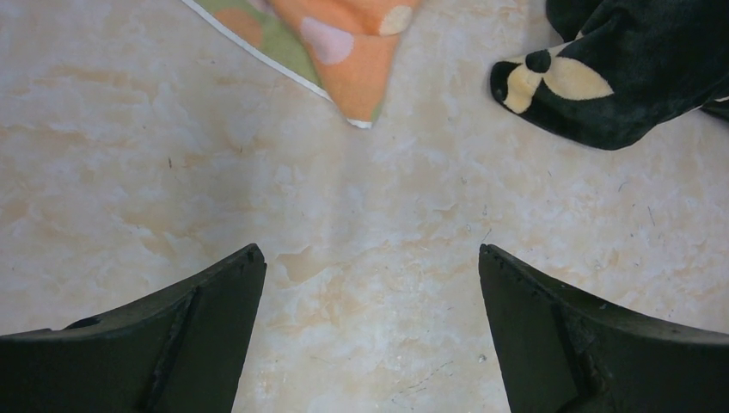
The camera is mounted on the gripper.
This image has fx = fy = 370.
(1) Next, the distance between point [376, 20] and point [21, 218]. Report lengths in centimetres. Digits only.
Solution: 31.6
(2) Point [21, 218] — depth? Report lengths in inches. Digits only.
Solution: 10.5
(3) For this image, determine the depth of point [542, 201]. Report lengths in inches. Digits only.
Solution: 15.5
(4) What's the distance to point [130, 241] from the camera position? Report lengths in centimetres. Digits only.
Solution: 28.6
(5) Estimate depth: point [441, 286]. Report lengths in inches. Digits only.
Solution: 14.0
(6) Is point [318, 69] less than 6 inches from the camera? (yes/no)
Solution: no
